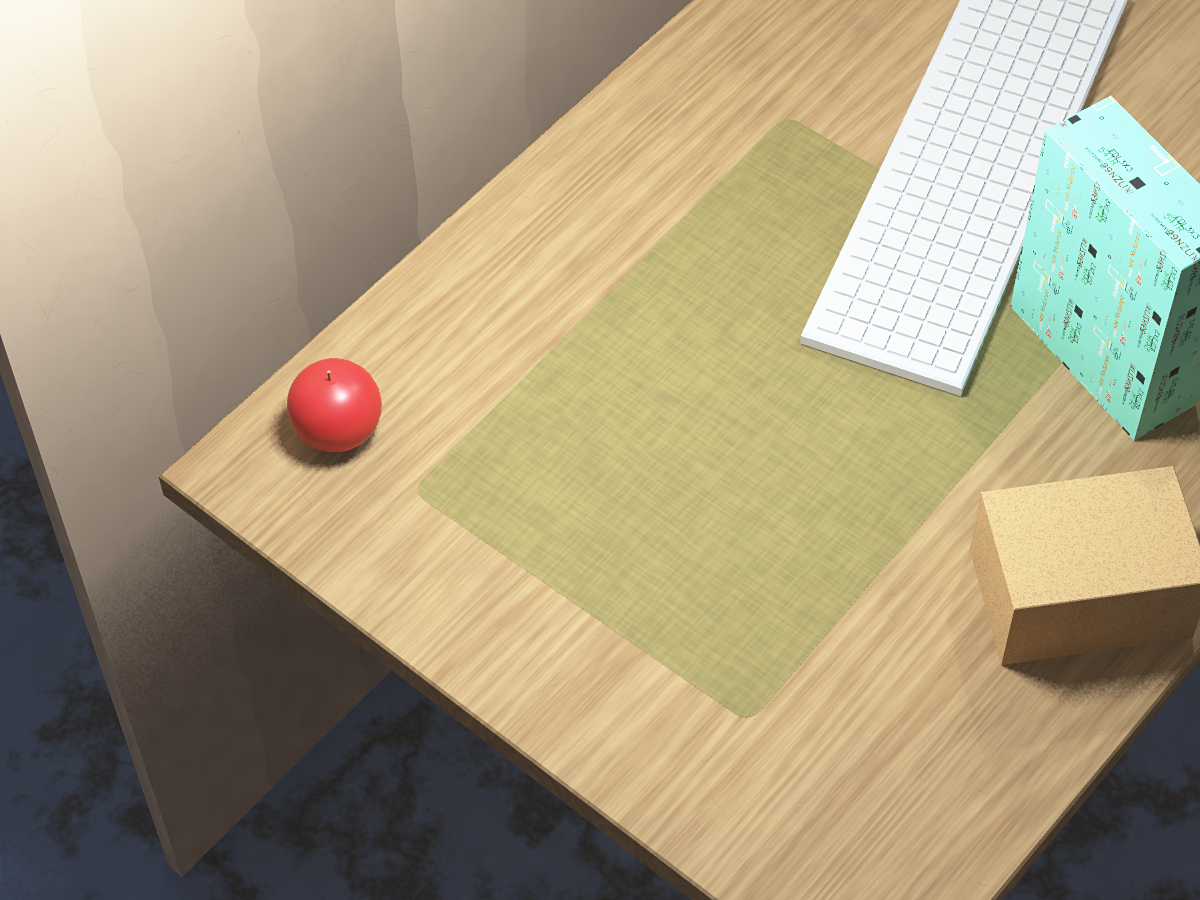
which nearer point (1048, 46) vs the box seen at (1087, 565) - The box seen at (1087, 565)
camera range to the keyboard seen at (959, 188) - 2.10 meters
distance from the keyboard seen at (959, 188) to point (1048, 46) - 0.17 meters
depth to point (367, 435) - 1.96 meters
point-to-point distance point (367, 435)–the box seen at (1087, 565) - 0.53 meters
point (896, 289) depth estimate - 2.04 meters
